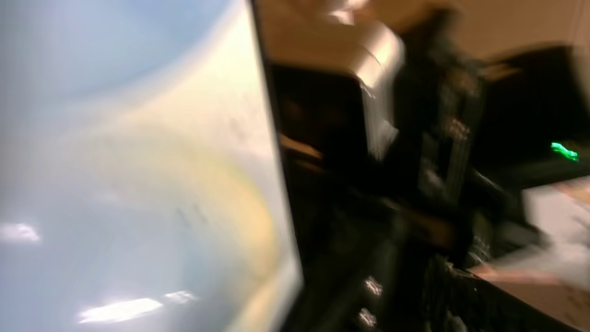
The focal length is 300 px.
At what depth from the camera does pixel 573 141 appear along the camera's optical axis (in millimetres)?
133

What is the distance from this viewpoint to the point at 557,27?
63.4cm

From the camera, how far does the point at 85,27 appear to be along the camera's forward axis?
140 mm

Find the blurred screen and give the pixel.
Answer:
[129, 166]

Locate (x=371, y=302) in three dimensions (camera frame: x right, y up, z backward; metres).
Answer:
(0.025, -0.044, -0.096)

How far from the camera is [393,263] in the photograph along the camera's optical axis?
10.2 cm

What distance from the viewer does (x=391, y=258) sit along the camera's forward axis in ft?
0.333

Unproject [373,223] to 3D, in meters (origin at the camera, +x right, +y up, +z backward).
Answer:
(0.029, -0.021, -0.110)

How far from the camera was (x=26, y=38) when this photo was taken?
0.121m

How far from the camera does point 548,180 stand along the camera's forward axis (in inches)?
5.50

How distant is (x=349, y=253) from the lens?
10.3 cm
